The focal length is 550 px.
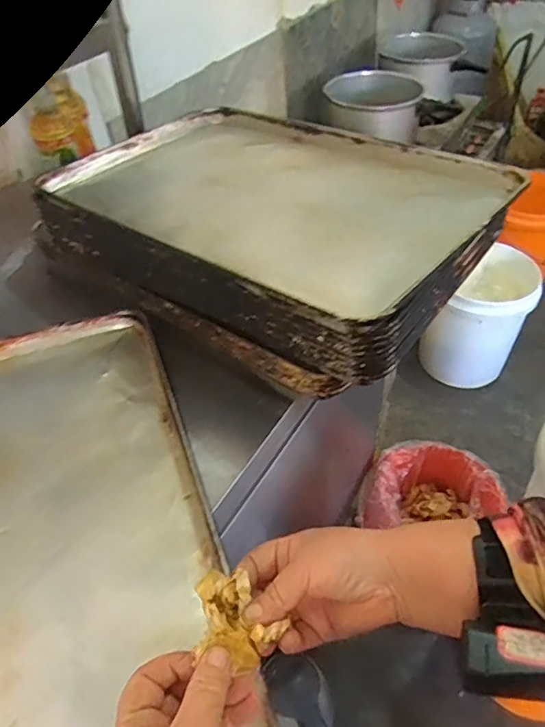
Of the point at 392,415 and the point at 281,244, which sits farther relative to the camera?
the point at 392,415

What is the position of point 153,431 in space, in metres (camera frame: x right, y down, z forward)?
(-0.145, 0.083, 0.667)

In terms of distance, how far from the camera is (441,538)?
353mm

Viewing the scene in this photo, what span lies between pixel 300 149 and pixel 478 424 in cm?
108.7

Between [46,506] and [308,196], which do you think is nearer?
[46,506]

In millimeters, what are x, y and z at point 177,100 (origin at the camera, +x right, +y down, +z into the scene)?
(-248, -688, 1429)

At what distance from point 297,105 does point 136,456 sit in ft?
5.630

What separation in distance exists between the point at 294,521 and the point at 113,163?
35.47 inches

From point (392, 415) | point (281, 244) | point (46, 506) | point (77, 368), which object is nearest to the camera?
point (46, 506)

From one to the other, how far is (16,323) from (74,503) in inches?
13.60

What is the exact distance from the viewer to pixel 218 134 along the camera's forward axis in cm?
95.3

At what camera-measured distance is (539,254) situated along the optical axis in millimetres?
1934

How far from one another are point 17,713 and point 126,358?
425mm

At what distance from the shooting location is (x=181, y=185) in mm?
825

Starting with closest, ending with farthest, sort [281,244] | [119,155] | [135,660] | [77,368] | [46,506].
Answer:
[135,660] → [46,506] → [281,244] → [77,368] → [119,155]

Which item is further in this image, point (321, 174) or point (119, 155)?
point (119, 155)

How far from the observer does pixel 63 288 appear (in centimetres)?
88.2

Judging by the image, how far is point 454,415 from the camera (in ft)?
5.358

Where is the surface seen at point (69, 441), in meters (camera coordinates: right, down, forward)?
(-0.247, 0.095, 0.664)

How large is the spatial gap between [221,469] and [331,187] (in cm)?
42.0

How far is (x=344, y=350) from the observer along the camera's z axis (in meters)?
0.577

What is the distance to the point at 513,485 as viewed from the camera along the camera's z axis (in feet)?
4.964

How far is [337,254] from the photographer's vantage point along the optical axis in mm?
646
